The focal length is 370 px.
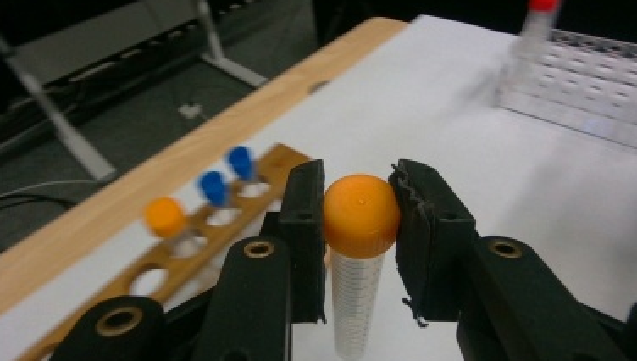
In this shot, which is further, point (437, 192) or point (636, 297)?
point (636, 297)

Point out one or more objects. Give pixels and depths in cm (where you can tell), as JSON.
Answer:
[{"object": "clear graduated tube", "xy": [354, 307]}, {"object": "orange-capped tube", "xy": [166, 216], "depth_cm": 19.5}]

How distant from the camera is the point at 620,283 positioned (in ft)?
0.894

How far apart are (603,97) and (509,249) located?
0.397 m

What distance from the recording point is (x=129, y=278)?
0.712ft

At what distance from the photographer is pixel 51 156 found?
4.810ft

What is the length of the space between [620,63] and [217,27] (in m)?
2.170

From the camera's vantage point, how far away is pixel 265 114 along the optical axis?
19.76 inches

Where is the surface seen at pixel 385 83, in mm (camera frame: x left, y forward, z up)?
(-90, 491, 130)

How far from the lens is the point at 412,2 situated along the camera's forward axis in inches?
51.83

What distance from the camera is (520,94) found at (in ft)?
1.338

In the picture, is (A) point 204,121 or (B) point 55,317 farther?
(A) point 204,121

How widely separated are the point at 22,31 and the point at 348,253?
5.891ft

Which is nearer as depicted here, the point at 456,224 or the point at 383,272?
the point at 456,224

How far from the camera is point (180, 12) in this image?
1.637m

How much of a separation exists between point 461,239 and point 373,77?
46.4cm

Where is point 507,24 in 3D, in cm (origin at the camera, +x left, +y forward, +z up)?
(-54.0, 103.2, 44.6)

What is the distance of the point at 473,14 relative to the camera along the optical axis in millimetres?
1112
